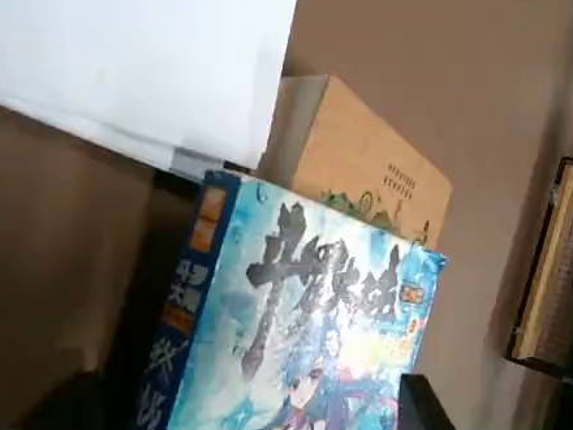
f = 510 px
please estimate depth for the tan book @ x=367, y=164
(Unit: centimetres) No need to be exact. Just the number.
22
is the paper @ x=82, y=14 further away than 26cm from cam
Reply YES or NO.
NO
